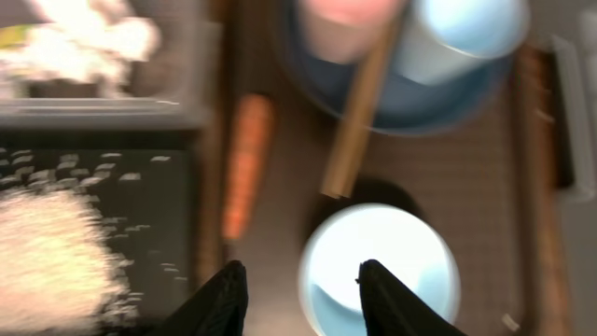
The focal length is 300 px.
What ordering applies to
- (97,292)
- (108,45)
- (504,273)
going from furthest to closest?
(504,273)
(97,292)
(108,45)

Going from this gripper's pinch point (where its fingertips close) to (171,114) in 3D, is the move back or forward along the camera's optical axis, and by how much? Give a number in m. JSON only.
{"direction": "forward", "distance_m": 0.129}

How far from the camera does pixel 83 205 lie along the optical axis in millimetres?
274

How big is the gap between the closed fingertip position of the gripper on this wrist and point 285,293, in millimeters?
196

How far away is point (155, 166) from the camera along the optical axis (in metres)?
0.281

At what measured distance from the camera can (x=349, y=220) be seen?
27.0cm

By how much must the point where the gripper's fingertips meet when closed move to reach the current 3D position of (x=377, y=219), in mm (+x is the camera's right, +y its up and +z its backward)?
(68, -11, -172)

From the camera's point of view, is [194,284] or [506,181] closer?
[194,284]

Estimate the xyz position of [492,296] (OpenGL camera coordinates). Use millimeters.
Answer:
(182, -121, -284)

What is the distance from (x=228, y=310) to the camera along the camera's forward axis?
0.076 meters

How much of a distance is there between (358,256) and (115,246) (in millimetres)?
219

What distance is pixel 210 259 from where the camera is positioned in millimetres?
273

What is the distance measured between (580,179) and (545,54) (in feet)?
0.435

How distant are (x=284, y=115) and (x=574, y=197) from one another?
281 mm

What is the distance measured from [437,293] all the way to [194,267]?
0.690 feet

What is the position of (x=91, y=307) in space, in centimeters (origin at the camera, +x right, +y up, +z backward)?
(-18.4, -12.2, -26.4)

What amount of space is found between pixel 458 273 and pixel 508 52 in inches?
9.07

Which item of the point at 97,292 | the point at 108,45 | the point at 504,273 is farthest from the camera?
the point at 504,273

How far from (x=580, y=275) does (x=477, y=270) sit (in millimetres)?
88

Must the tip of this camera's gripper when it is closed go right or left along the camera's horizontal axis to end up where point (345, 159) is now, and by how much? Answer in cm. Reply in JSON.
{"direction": "right", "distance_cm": 3.4}

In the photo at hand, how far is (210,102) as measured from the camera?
0.945ft

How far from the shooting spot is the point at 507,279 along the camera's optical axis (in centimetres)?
28.6

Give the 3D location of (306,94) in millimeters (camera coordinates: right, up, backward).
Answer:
(5, 72, -298)

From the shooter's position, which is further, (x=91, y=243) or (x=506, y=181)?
(x=506, y=181)

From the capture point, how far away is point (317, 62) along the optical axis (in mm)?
295

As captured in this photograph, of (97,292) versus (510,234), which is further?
(510,234)

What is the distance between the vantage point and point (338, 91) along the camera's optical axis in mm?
295
